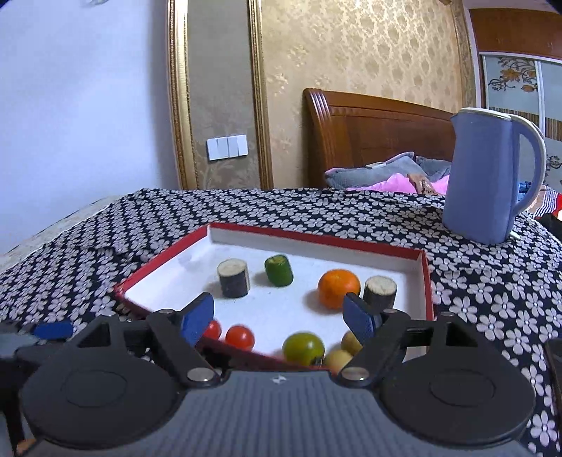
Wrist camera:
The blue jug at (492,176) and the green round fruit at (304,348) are 40.6 cm apart.
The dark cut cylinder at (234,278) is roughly 3.3 cm across.
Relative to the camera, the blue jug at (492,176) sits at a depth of 32.1 cm.
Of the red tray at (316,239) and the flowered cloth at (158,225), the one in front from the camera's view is the red tray.
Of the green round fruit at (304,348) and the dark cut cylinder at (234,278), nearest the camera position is the green round fruit.
